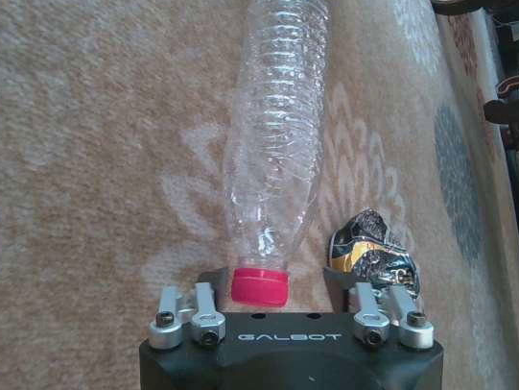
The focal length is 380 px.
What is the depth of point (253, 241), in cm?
20.9
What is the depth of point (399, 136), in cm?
55.6
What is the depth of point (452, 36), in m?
1.113
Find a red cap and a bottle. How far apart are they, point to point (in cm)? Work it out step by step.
Red cap: at (261, 287), depth ≈ 20.1 cm
Bottle: at (274, 145), depth ≈ 22.3 cm
Offset in the image plane ≈ 7.9 cm
Depth offset = 22.3 − 20.1 = 2.2 cm
Total distance = √(offset in the image plane² + depth offset²) = √(7.9² + 2.2²) = 8.2 cm
